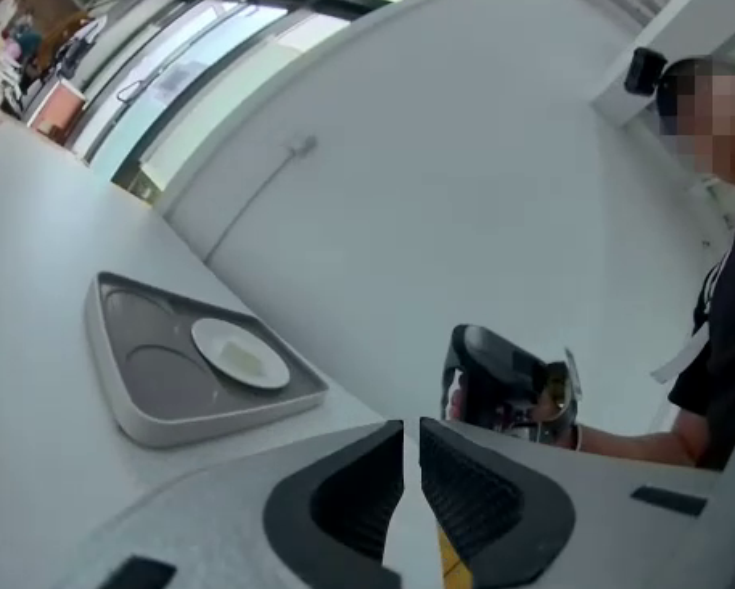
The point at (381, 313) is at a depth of 683 millimeters.
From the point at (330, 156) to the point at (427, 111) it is 397 millimeters.
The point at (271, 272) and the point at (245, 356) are 409 millimeters apart.
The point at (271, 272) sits 736 millimeters from the camera.
